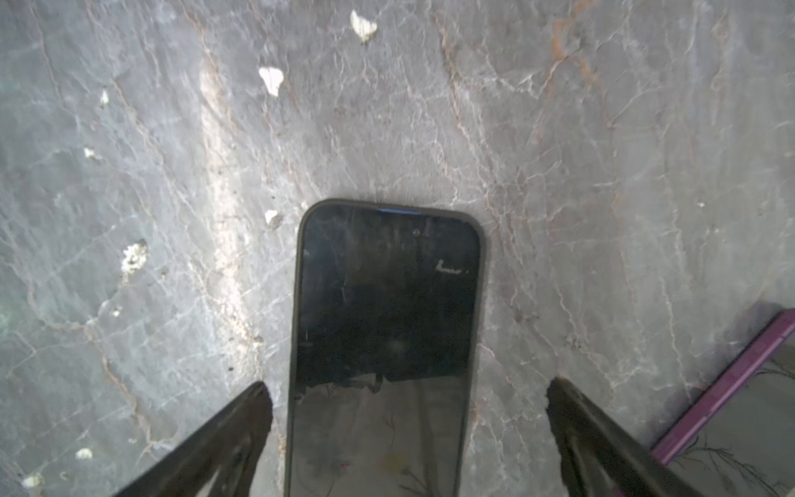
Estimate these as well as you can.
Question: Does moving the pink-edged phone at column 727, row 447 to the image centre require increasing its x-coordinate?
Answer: no

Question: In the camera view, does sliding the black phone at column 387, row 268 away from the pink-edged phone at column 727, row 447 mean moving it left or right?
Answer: left

